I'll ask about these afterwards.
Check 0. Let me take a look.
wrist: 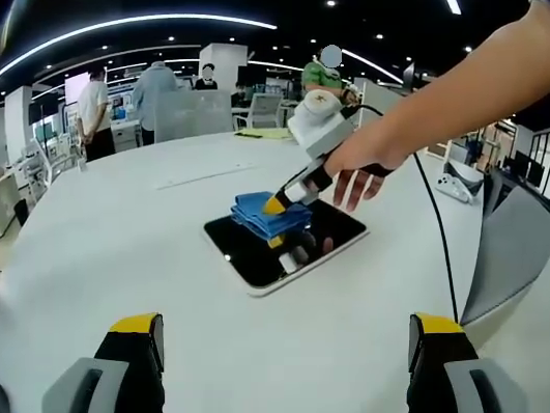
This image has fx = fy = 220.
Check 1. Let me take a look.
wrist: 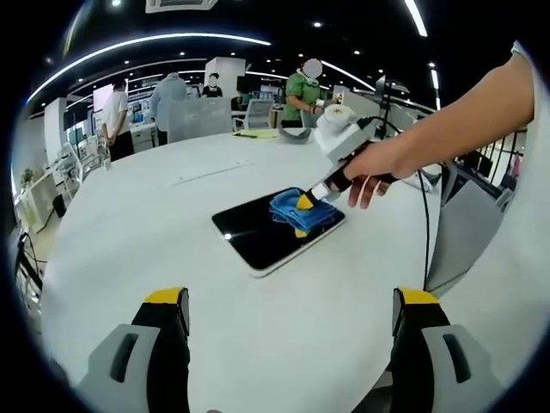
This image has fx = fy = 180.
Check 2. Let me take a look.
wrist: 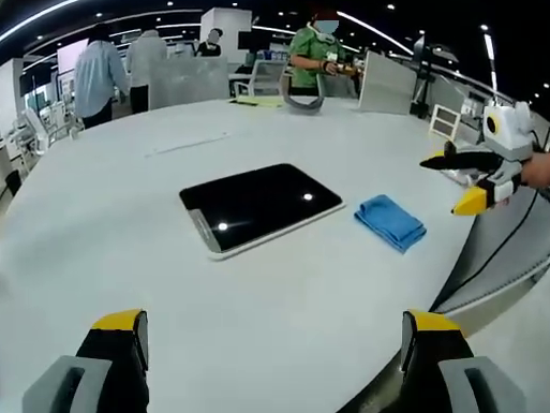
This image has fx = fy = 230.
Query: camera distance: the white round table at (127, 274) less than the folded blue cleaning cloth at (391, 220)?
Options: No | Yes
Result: Yes
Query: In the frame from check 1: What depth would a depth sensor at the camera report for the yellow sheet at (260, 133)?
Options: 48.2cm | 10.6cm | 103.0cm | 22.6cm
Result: 103.0cm
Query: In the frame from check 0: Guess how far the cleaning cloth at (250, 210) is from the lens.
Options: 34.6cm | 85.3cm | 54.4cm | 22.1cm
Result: 34.6cm
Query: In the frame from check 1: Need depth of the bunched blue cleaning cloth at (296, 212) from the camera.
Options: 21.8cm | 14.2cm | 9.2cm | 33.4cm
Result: 33.4cm
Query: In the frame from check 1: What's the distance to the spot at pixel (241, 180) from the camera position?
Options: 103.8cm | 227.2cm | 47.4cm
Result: 47.4cm
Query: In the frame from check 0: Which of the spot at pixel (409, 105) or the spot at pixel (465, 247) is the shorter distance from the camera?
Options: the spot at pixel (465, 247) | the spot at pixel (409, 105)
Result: the spot at pixel (409, 105)
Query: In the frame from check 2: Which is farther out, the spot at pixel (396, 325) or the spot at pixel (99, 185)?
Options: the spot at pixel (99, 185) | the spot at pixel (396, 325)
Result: the spot at pixel (99, 185)
